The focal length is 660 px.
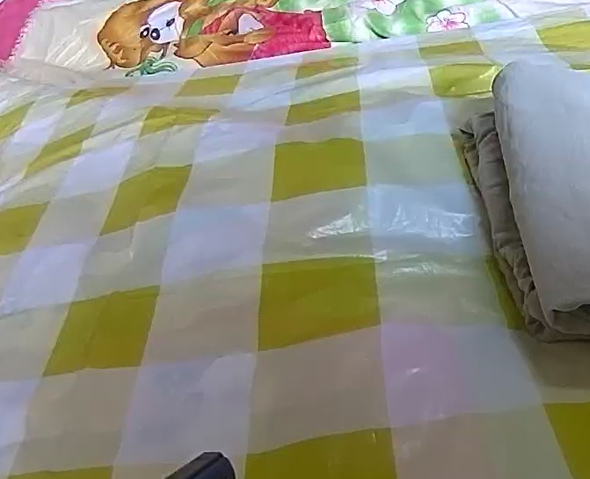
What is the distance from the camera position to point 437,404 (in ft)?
0.77

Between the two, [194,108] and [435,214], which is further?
[194,108]

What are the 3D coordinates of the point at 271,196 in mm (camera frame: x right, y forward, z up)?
(-14, 380, 25)

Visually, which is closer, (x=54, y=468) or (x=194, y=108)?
(x=54, y=468)

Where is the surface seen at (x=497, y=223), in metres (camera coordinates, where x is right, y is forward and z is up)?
(0.099, 0.312, 0.009)

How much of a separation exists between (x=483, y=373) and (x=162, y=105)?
0.39 m

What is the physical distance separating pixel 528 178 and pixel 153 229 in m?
0.21

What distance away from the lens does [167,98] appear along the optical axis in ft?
1.90

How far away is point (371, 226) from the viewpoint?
341 millimetres

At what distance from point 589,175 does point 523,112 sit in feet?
0.17

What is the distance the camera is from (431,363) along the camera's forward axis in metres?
0.25

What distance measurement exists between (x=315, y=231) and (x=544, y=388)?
157 millimetres

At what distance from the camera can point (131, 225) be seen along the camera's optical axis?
0.39m

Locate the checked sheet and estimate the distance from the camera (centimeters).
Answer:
(312,315), 29.5 centimeters

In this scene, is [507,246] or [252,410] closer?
[252,410]

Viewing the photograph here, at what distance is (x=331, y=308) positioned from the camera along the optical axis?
0.973 feet

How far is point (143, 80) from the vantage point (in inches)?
26.23

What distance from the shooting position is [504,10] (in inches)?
25.26
